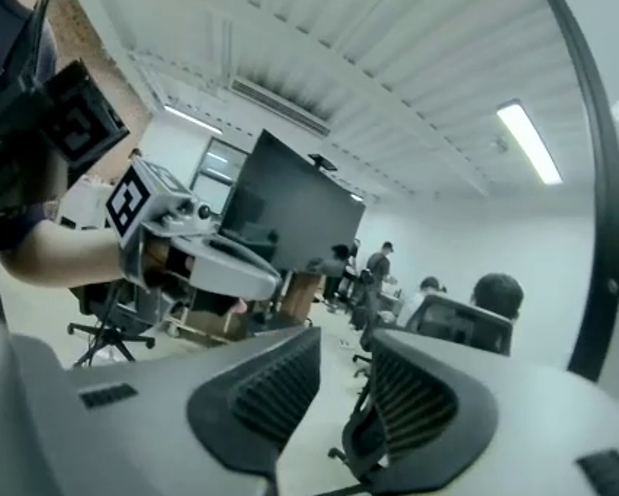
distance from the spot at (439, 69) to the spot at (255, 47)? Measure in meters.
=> Just about 1.98 m.
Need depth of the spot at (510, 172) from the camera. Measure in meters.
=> It's roughly 2.12 m from the lens.
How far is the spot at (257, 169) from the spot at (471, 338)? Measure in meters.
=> About 1.20 m, straight-line.
